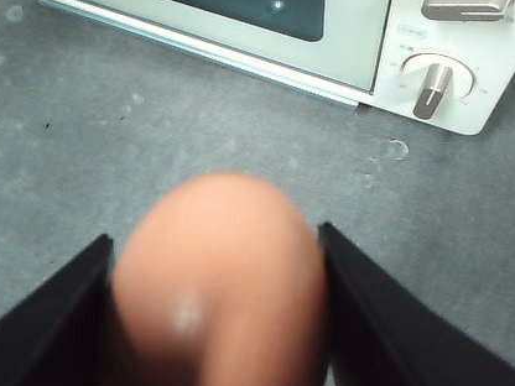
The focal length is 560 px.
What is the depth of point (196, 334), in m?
0.09
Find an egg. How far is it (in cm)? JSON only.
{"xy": [217, 313], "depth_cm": 9.0}
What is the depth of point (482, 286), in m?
0.32
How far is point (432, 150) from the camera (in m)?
0.36
